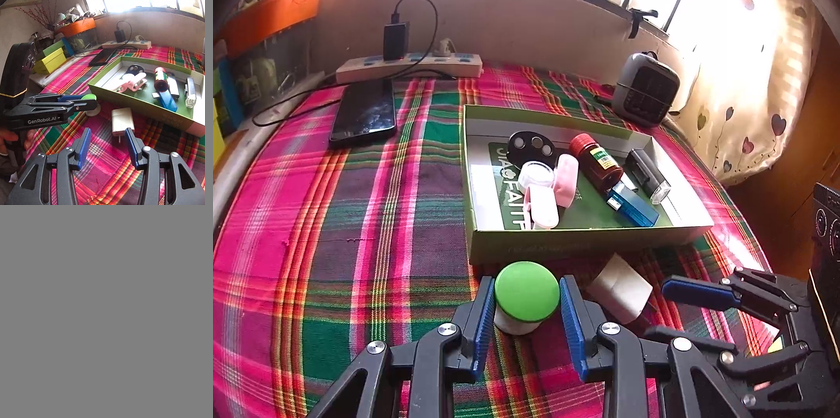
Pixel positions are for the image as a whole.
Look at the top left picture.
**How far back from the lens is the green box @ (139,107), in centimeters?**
around 15 cm

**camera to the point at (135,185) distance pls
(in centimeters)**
around 9 cm

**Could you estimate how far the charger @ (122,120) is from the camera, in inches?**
around 5 in

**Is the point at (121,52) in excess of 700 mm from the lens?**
no

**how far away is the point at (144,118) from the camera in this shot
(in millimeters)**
around 152 mm

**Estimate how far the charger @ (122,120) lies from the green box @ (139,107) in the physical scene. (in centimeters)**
around 4 cm

